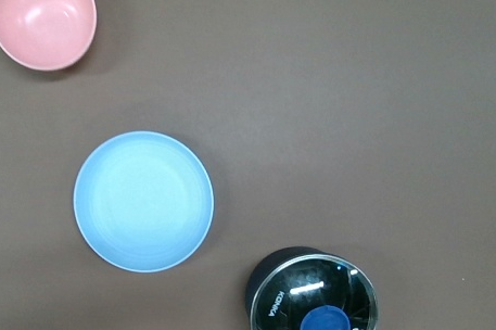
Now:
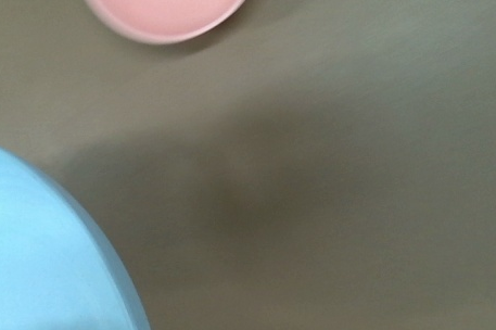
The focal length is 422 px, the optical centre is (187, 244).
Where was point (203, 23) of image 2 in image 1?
[57, 62]
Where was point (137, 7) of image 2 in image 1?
[20, 46]
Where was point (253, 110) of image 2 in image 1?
[82, 114]
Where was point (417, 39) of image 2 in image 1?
[163, 92]
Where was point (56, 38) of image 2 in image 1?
out of view
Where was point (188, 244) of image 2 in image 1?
[35, 192]
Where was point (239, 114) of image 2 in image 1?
[74, 115]
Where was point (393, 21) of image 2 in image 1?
[153, 81]
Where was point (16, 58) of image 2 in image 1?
out of view
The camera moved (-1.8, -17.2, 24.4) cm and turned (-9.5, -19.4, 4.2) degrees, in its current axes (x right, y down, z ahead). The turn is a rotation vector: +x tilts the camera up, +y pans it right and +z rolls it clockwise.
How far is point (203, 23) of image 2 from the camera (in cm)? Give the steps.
Same point in image 1: (57, 62)
Lens distortion: small
With the camera's turn undone = (57, 62) rotated by (9.5, 19.4, -4.2) degrees = (183, -11)
Parallax in y = -11 - 23 = -34 px
Pixels from centre = -11 - 244 = -255 px
Depth = (focal length * move down - pixels from centre * move ahead) / parallax = (422 * (-17.2) - (-255) * 24.4) / (-34) = (-7258.4 - (-6222)) / (-34) = -1036.4 / (-34) = 30.5 cm
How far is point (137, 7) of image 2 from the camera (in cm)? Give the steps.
Same point in image 1: (20, 46)
Lens distortion: small
With the camera's turn undone = (20, 46) rotated by (9.5, 19.4, -4.2) degrees = (147, -19)
Parallax in y = -19 - 7 = -26 px
Pixels from centre = -19 - 244 = -263 px
Depth = (focal length * move down - pixels from centre * move ahead) / parallax = (422 * (-17.2) - (-263) * 24.4) / (-26) = (-7258.4 - (-6417.2)) / (-26) = -841.2 / (-26) = 32.4 cm
